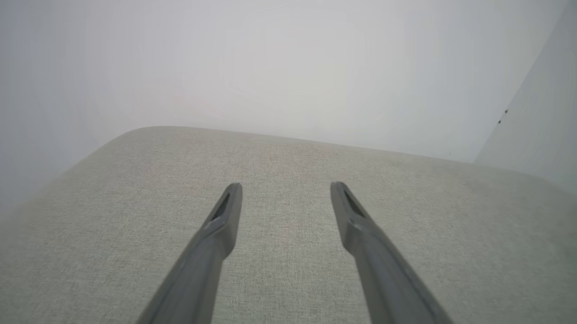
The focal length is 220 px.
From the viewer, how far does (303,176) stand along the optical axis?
1.175 feet

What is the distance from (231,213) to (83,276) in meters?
0.216

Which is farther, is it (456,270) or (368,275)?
(456,270)

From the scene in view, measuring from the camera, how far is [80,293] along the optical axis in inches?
7.21

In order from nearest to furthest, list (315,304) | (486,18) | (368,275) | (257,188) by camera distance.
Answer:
(368,275) → (315,304) → (257,188) → (486,18)

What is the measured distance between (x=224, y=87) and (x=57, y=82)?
0.456 m

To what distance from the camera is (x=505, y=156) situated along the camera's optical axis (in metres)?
0.774

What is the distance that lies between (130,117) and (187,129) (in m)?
0.290

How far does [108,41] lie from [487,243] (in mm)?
855

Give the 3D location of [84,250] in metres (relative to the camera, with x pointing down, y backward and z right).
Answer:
(0.098, -0.217, -0.205)

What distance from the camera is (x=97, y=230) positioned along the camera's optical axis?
23.9 centimetres

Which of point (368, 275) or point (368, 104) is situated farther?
point (368, 104)

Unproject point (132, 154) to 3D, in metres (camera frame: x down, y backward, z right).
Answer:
(0.000, -0.382, -0.268)

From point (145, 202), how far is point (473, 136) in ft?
3.035

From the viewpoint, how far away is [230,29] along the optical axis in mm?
537

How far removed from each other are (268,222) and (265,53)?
457mm

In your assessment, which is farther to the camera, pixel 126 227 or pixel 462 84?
pixel 462 84

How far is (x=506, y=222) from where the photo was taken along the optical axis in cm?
32.7

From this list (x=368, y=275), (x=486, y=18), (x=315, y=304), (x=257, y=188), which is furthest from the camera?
(x=486, y=18)

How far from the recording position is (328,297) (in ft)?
0.680

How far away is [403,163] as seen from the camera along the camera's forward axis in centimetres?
45.5

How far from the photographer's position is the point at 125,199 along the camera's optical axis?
282mm

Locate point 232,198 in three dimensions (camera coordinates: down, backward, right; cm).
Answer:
(1.9, -9.6, -2.4)
